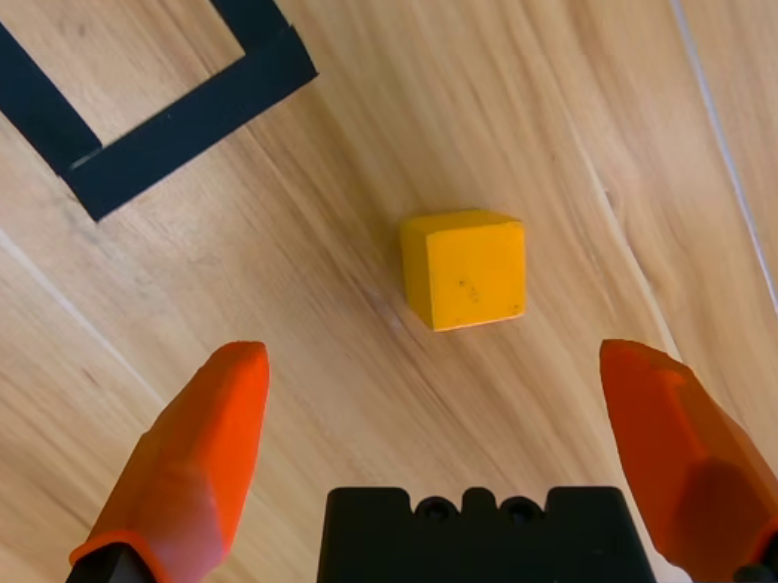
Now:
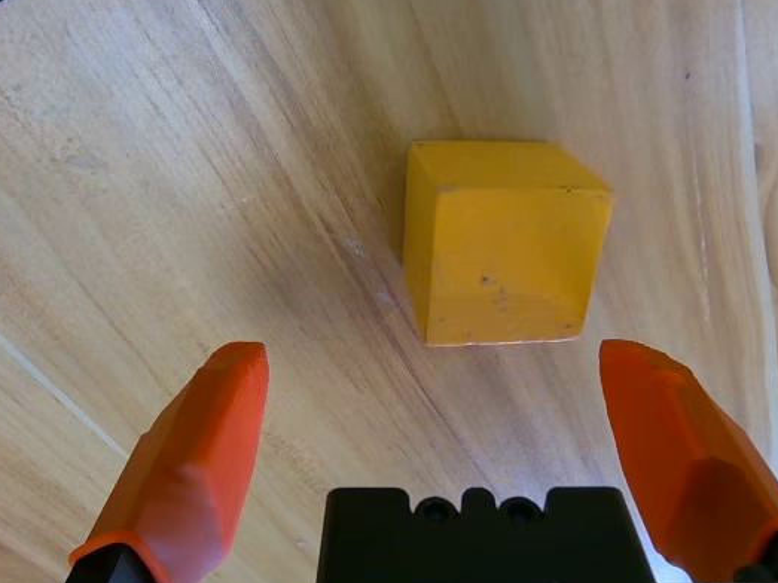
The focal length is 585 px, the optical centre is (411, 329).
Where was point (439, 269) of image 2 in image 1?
[434, 281]
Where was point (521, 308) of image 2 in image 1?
[486, 299]
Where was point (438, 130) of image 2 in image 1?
[414, 211]
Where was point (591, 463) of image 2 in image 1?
[563, 435]
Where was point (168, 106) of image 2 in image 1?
[256, 220]
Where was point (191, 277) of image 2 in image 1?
[272, 328]
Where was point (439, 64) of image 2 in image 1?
[409, 174]
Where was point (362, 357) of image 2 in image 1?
[388, 371]
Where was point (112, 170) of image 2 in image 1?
[223, 263]
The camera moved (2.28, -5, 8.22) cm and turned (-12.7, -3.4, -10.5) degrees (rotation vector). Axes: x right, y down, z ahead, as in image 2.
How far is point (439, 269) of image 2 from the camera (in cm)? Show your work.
In image 1: (434, 281)
Lens distortion: small
Corrected for the turn = (434, 281) rotated by (12.7, 3.4, 10.5) degrees = (492, 155)
Shift in y = 155 - 269 = -114 px
Pixels from centre = 155 - 329 = -174 px
Depth = (focal length * move down - pixels from centre * move ahead) / shift = (585 * (-5) - (-174) * 8.22) / (-114) = (-2925 - (-1430.28)) / (-114) = -1494.72 / (-114) = 13.1 cm
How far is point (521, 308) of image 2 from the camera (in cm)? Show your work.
In image 1: (486, 299)
Lens distortion: small
Corrected for the turn = (486, 299) rotated by (12.7, 3.4, 10.5) degrees = (541, 183)
Shift in y = 183 - 308 = -125 px
Pixels from centre = 183 - 329 = -146 px
Depth = (focal length * move down - pixels from centre * move ahead) / shift = (585 * (-5) - (-146) * 8.22) / (-125) = (-2925 - (-1200.12)) / (-125) = -1724.88 / (-125) = 13.8 cm
